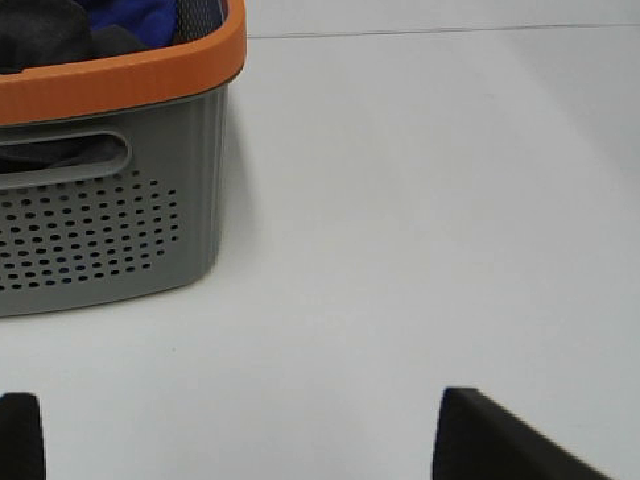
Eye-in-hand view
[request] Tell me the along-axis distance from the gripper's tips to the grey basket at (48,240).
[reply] Looks like 26.7 cm.
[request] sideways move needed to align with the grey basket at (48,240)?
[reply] 10.8 cm to the left to line up with the grey basket at (48,240).
